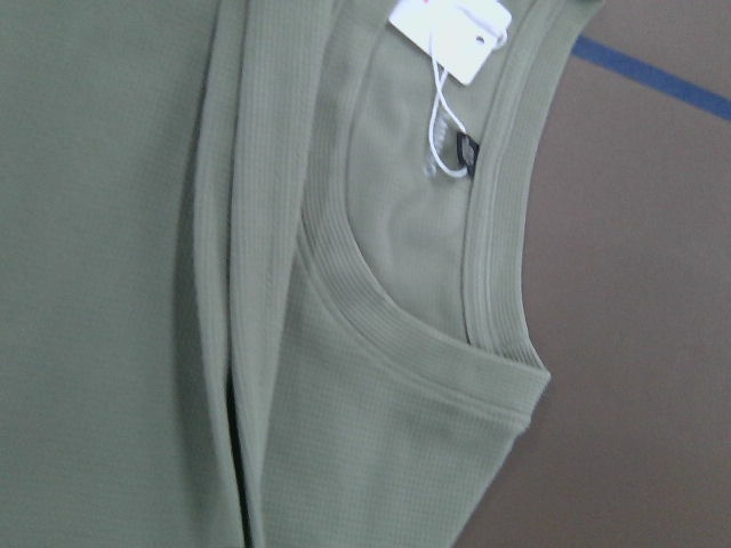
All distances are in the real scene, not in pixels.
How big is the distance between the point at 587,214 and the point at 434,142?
0.08m

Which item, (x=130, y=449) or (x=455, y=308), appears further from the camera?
(x=455, y=308)

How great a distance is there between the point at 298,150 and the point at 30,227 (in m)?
0.10

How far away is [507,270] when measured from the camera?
218 mm

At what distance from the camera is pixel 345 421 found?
0.20 meters

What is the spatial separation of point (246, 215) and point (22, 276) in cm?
7.6

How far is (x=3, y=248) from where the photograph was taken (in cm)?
17.4

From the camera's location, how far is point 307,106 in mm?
201

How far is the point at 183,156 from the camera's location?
189mm

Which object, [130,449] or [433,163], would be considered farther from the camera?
[433,163]

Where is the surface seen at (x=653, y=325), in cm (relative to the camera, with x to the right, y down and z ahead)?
(12.9, 2.4, 23.6)

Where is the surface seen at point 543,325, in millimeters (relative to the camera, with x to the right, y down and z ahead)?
(74, 23, 222)

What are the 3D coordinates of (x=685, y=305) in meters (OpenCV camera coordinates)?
(0.146, 0.015, 0.241)

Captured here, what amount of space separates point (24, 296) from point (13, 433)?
0.04 m

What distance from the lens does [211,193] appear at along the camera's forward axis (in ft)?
0.63

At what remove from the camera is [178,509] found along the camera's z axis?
18.1 centimetres

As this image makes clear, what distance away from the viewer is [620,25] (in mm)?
239

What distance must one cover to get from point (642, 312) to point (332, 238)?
0.470 feet

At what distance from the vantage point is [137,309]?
18.3 centimetres

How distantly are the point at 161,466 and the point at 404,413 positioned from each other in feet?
0.29

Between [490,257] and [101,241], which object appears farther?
[490,257]
